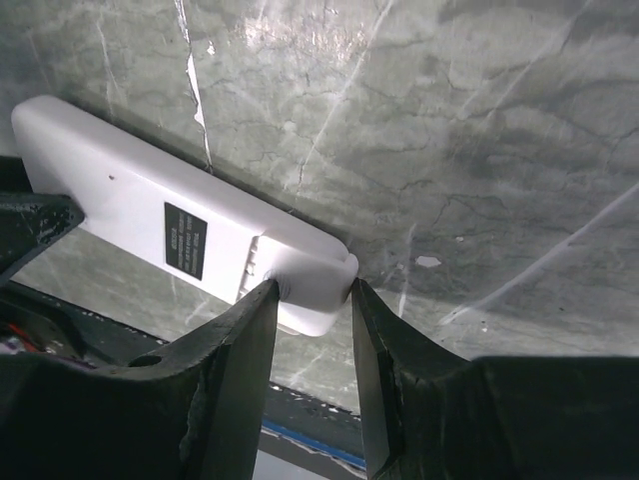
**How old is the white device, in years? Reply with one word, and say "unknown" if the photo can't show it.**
Unknown

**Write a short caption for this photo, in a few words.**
Gripper at a white remote-like device

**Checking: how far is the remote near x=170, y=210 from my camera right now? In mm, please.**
140 millimetres.

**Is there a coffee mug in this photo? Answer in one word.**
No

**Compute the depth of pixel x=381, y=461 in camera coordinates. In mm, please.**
Somewhere near 75 millimetres.

